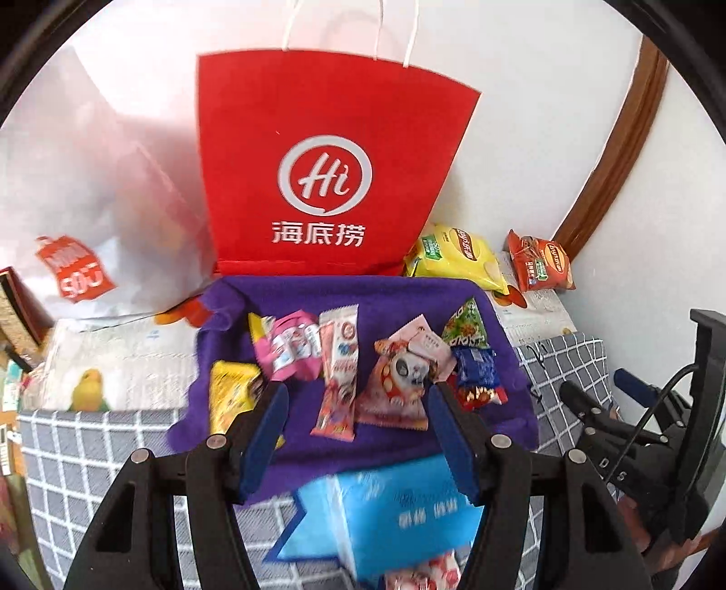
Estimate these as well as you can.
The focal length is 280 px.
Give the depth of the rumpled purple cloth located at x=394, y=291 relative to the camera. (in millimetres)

About 344 millimetres.

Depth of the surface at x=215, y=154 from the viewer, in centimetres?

About 18.2 centimetres.

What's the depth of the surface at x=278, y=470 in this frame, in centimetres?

About 18.5 centimetres.

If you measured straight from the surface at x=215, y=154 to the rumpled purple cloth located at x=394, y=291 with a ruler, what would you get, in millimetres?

About 253 millimetres.

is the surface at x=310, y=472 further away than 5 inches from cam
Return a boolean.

True

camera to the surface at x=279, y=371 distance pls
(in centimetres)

About 20.2 centimetres.

